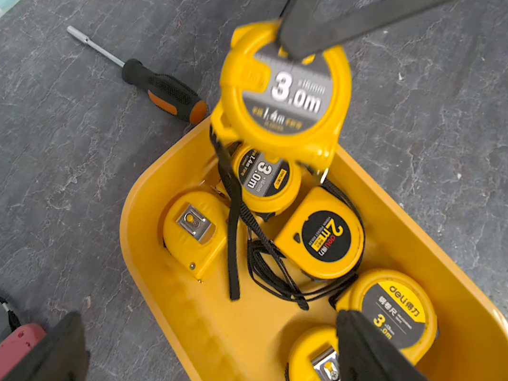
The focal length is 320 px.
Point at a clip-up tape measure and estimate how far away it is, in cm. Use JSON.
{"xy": [282, 106], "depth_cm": 12.2}
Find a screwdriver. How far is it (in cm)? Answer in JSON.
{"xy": [171, 94], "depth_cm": 29.5}
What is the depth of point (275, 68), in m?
0.125
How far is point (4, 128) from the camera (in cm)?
35.1
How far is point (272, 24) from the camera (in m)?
0.131
